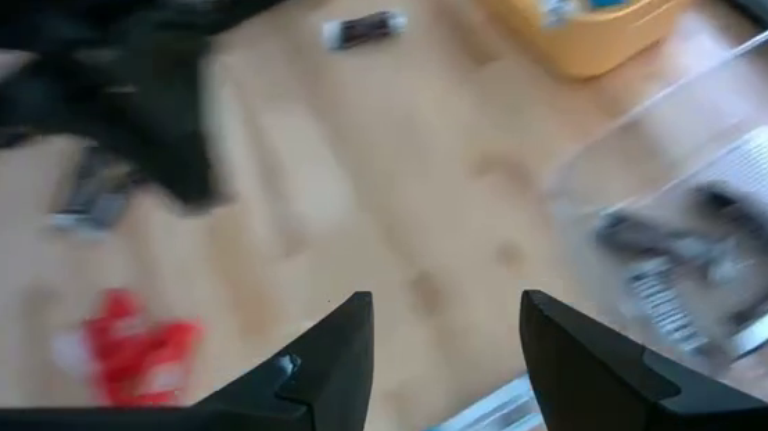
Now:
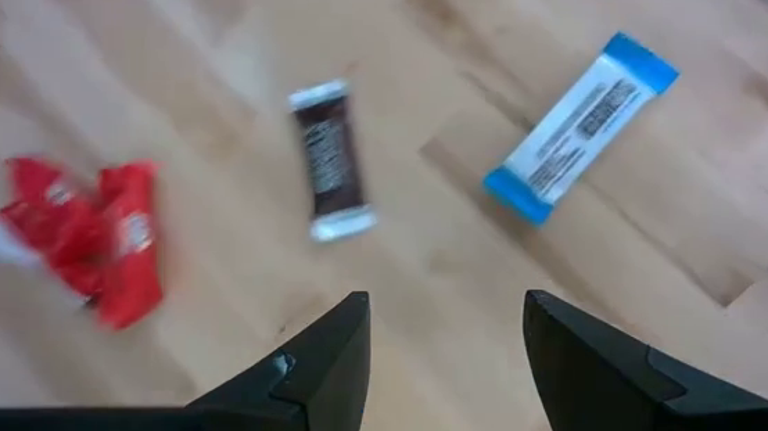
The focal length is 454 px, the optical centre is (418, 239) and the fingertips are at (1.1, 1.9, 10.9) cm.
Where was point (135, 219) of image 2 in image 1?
[165, 369]
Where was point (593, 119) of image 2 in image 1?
[507, 418]
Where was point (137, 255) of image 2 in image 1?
[157, 394]
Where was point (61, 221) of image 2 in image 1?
[118, 349]
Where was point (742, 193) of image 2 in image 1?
out of view
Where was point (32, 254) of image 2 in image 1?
[88, 364]
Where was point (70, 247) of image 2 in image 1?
[114, 370]
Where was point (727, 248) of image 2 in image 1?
out of view
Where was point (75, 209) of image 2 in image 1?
[129, 346]
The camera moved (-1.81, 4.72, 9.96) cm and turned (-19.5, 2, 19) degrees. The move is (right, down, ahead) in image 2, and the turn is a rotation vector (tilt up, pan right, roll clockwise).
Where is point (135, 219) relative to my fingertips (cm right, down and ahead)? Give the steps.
Same point in image 1: (165, 369)
Lens distortion: small
With the camera's turn undone = (165, 369) rotated by (19.5, -2, -19) degrees = (191, 288)
Disparity in y = 288 - 219 = 69 px
Pixels from centre = 288 - 239 = 49 px
Depth = (focal length * move down - pixels from centre * move ahead) / disparity = (454 * 4.72 - 49 * 9.96) / 69 = (2142.88 - 488.04) / 69 = 1654.84 / 69 = 24.0 cm
Right of the camera ≈ -15.2 cm
Down from the camera ≈ -1.1 cm
From the fingertips = (right, down, depth) - fingertips = (-15.2, -1.1, 24.0) - (1.1, 1.9, 10.9) = (-16.3, -3.0, 13.1) cm
Between the fingers? no
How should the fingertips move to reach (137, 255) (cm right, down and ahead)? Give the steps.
Same point in image 1: (157, 394)
Lens distortion: small
With the camera's turn undone = (157, 394) rotated by (19.5, -2, -19) degrees = (195, 311)
Disparity in x = 195 - 137 = 58 px
Pixels from centre = 195 - 418 = -223 px
Depth = (focal length * move right - pixels from centre * move ahead) / disparity = (454 * (-1.81) - (-223) * 9.96) / 58 = (-821.74 - (-2221.08)) / 58 = 1399.34 / 58 = 24.1 cm
Right of the camera ≈ -15.1 cm
Down from the camera ≈ 0.9 cm
From the fingertips = (right, down, depth) - fingertips = (-15.1, 0.9, 24.1) - (1.1, 1.9, 10.9) = (-16.2, -1.0, 13.2) cm
Between the fingers? no
